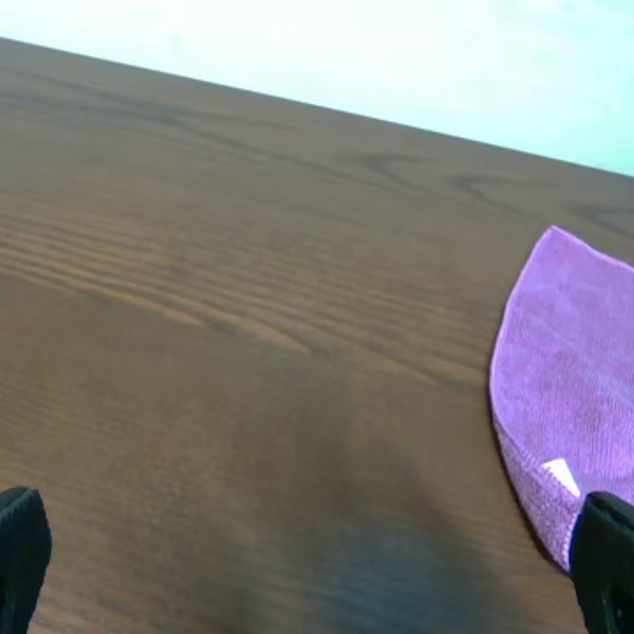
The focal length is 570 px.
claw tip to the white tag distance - 234 mm
